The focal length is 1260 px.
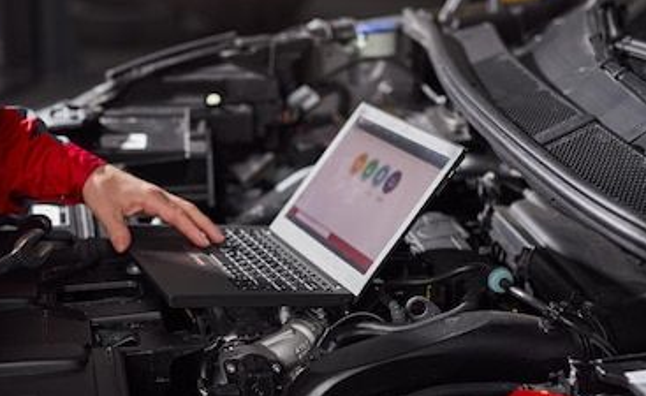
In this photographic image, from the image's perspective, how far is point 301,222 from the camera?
2324mm

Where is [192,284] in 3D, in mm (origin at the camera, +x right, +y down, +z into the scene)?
(-214, 142, 2055)

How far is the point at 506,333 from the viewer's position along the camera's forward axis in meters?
1.93

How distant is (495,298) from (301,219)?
40 cm

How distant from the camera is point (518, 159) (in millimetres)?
2086

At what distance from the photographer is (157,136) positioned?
2.75m

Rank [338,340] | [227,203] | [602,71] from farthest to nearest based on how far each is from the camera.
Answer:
1. [227,203]
2. [602,71]
3. [338,340]

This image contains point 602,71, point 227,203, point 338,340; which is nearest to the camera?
point 338,340

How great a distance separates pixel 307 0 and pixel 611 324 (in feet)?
15.0

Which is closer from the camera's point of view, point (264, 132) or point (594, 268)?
point (594, 268)

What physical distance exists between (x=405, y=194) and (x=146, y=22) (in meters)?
4.05

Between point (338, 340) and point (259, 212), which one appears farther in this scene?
point (259, 212)

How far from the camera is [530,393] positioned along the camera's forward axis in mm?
1795

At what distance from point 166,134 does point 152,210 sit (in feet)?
1.88

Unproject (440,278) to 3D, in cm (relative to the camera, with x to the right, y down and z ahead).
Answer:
(20, 14, 216)

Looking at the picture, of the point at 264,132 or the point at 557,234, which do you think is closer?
the point at 557,234

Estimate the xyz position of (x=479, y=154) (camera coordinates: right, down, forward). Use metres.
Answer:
(0.32, -0.09, 2.57)

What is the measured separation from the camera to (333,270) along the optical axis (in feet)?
7.06

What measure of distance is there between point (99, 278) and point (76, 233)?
0.31m

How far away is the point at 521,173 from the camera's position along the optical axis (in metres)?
2.09

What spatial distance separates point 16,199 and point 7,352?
537 millimetres

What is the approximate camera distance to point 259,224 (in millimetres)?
2564

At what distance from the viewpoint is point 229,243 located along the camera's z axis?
228 centimetres
